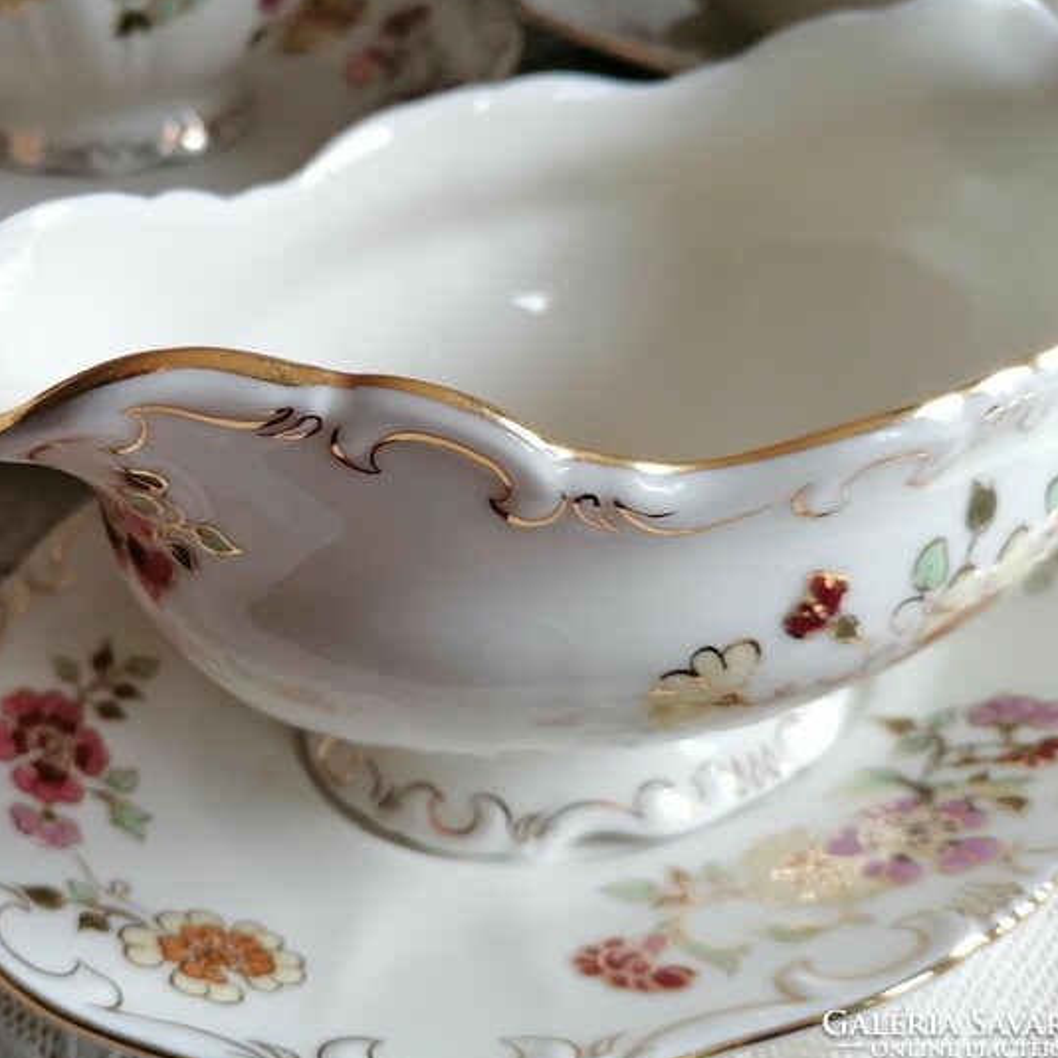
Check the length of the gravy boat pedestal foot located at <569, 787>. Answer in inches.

Around 3.1 inches

